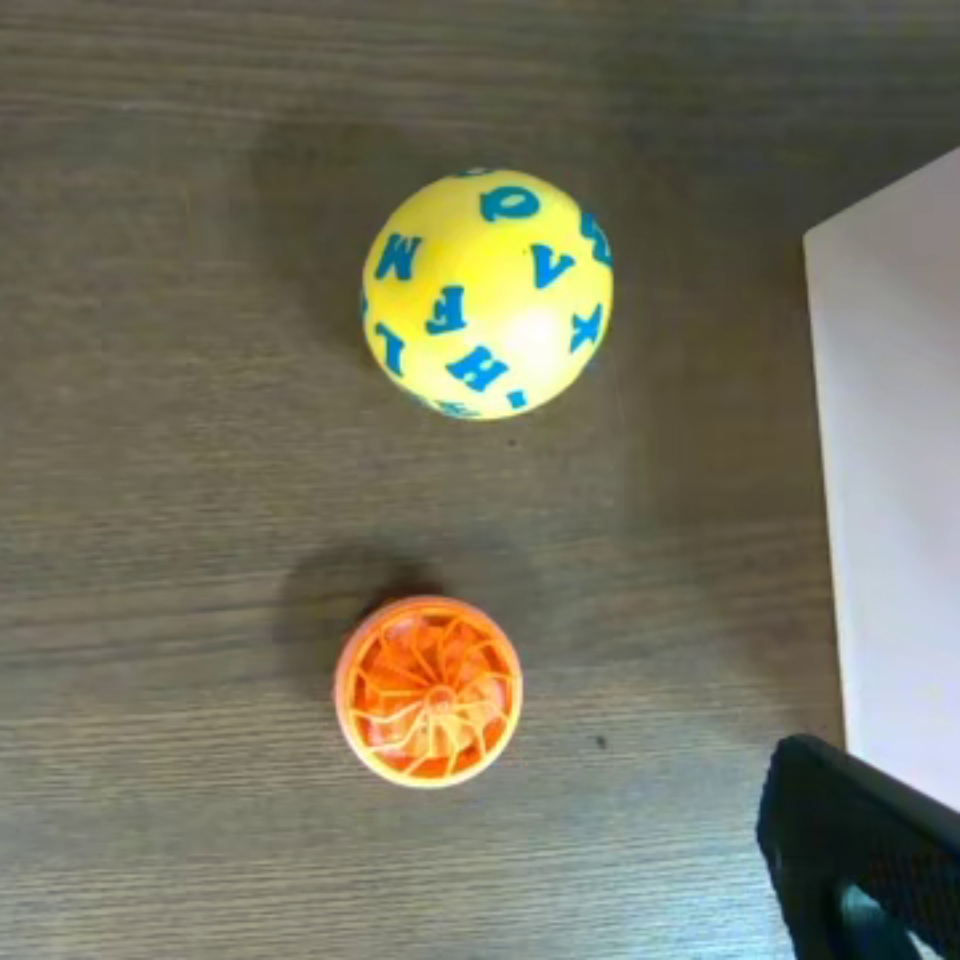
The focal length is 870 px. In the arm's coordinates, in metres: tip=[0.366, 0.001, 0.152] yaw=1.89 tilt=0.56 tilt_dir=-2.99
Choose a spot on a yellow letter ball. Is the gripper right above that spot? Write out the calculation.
Yellow letter ball: at (492, 254)
Going straight down, the gripper lands at: (298, 646)
Gap right in the image ≈ 0.041 m
Gap up in the image ≈ 0.097 m
Image right, in the arm's axes = (cos(yaw), sin(yaw)) = (cos(1.89), sin(1.89)) = (-0.314, 0.949)
Image up, in the arm's axes = (-sin(yaw), cos(yaw)) = (-0.949, -0.314)
Move = gap right × image right + gap up × image up = 0.041 × (-0.314, 0.949) + 0.097 × (-0.949, -0.314) = (-0.105, 0.008) m
Target = tip + move = (0.366, 0.001) + (-0.105, 0.008) = (0.261, 0.009) m
Length of the move = √((-0.105)² + 0.008²) = 0.105 m
Lined up (within 0.02 m)? 0.105 ≥ 0.02, so no
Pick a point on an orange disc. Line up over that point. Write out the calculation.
Orange disc: at (425, 676)
Going straight down, the gripper lands at: (298, 646)
Gap right in the image ≈ 0.033 m
Gap up in the image ≈ -0.006 m
Image right, in the arm's axes = (cos(yaw), sin(yaw)) = (cos(1.89), sin(1.89)) = (-0.314, 0.949)
Image up, in the arm's axes = (-sin(yaw), cos(yaw)) = (-0.949, -0.314)
Move = gap right × image right + gap up × image up = 0.033 × (-0.314, 0.949) + (-0.006) × (-0.949, -0.314) = (-0.005, 0.033) m
Target = tip + move = (0.366, 0.001) + (-0.005, 0.033) = (0.361, 0.034) m
Length of the move = √((-0.005)² + 0.033²) = 0.033 m
Lined up before the move (within 0.02 m)? 0.033 ≥ 0.02, so no
